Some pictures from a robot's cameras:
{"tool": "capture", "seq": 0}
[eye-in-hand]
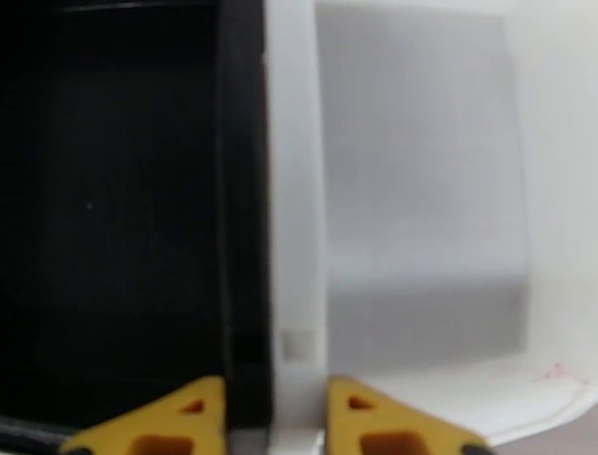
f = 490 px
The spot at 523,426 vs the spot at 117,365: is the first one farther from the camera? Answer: No.
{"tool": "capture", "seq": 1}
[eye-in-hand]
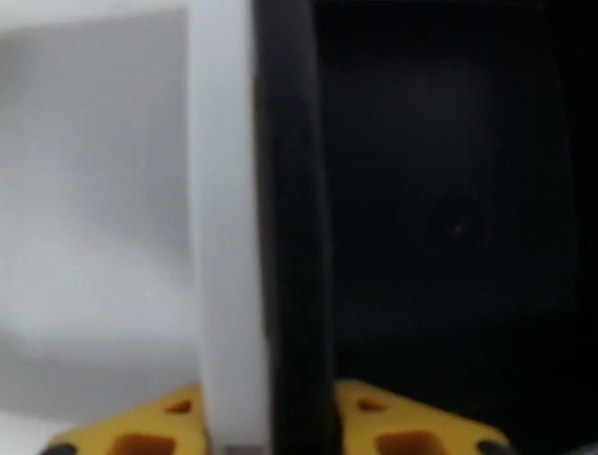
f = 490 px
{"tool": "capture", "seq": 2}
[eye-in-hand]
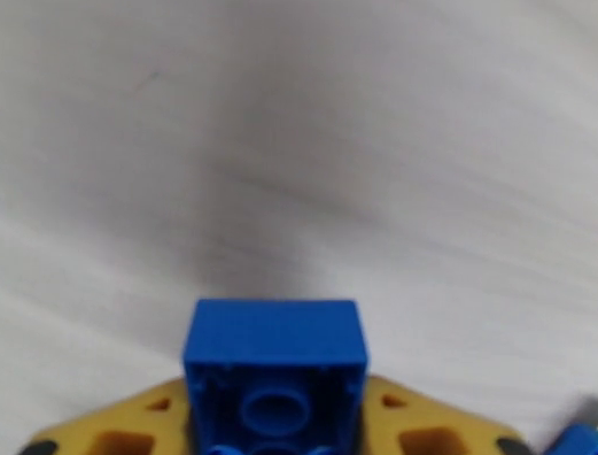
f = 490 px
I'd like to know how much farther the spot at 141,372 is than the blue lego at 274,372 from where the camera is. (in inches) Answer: 2.2in.
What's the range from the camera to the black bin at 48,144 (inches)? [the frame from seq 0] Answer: 6.4in.
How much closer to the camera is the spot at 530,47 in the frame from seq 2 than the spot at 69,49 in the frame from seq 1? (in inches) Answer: 1.0in.
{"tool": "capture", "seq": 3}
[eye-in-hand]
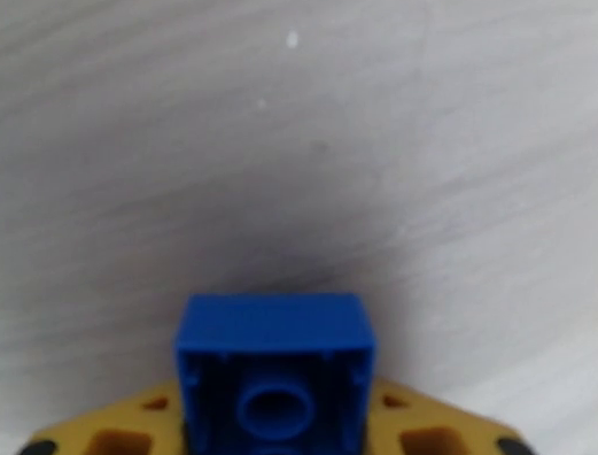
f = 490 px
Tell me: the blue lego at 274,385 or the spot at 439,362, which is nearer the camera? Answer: The blue lego at 274,385.
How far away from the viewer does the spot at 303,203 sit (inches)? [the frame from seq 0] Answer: 3.7in.
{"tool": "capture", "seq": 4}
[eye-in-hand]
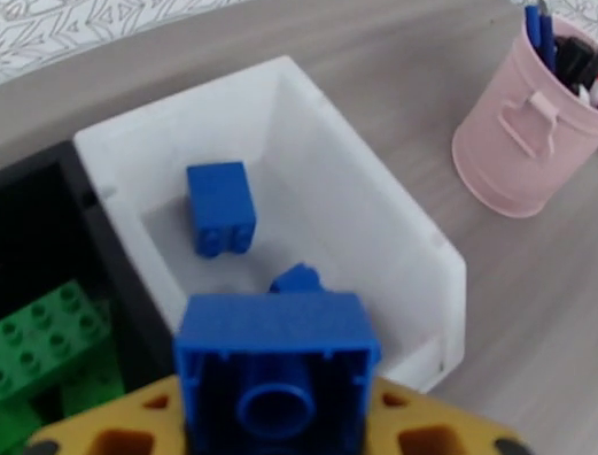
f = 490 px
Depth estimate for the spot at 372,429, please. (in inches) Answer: 2.9in.
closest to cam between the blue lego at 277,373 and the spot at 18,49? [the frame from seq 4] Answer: The blue lego at 277,373.
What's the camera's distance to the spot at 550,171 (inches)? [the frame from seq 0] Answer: 6.6in.
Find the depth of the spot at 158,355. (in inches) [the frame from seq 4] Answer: 6.4in.
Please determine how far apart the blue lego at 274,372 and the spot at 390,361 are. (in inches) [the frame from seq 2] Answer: 3.0in.
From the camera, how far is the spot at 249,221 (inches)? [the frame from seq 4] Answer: 9.6in.
